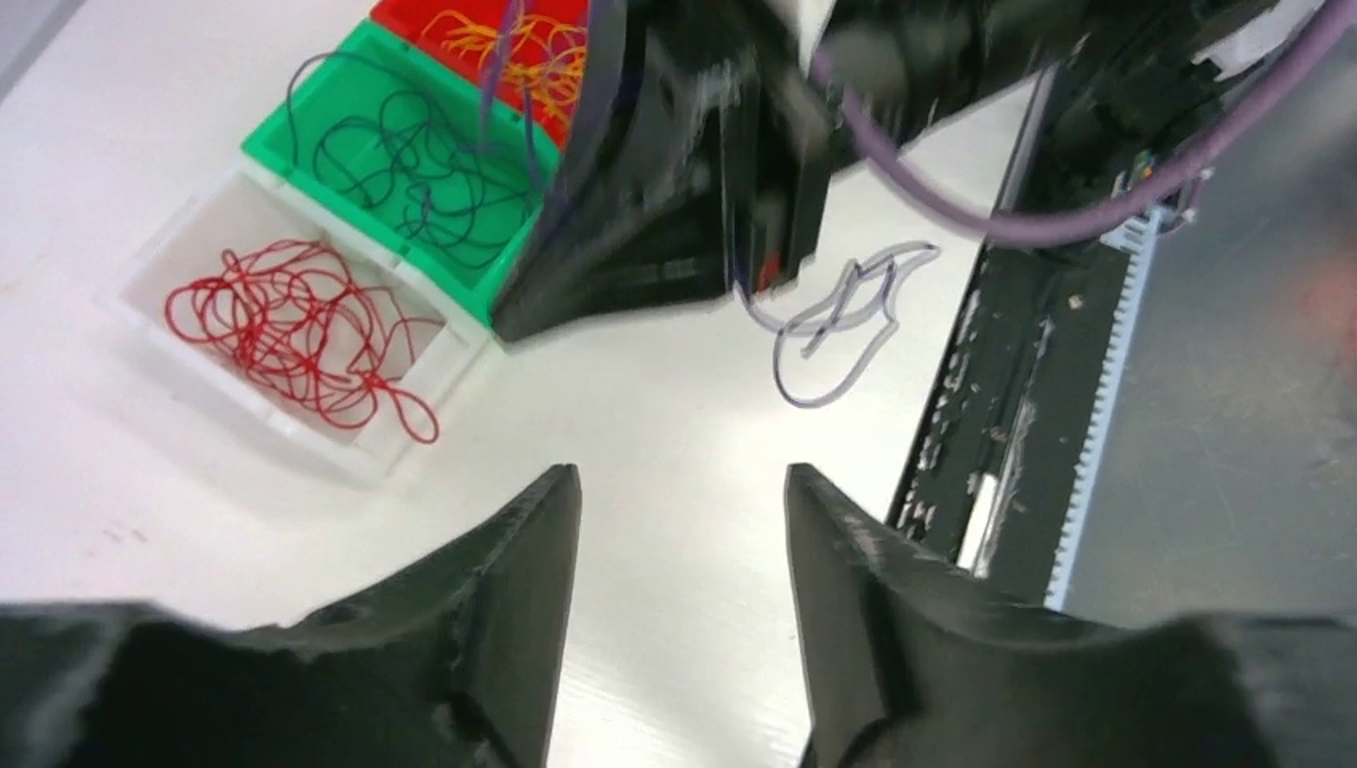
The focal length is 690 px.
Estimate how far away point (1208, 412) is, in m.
0.524
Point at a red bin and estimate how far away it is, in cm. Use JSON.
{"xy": [549, 31], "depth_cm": 49.4}
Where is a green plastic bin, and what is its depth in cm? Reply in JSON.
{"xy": [317, 144], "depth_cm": 46.0}
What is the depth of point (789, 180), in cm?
18.2
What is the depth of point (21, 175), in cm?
48.4
